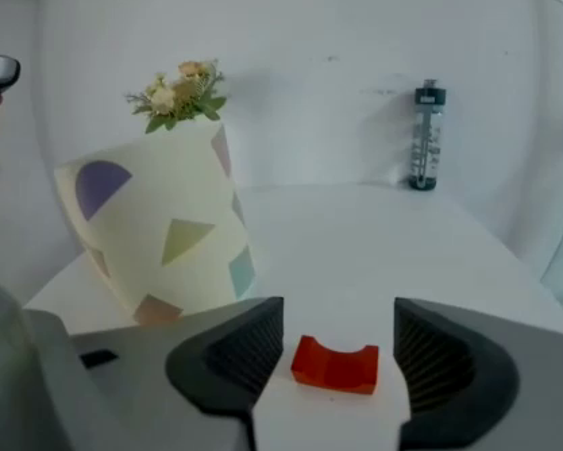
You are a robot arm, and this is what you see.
range to the red block: 5.6 inches.
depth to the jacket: Can't see any jacket.
the spot at (201, 208) depth estimate: 6.8 inches.
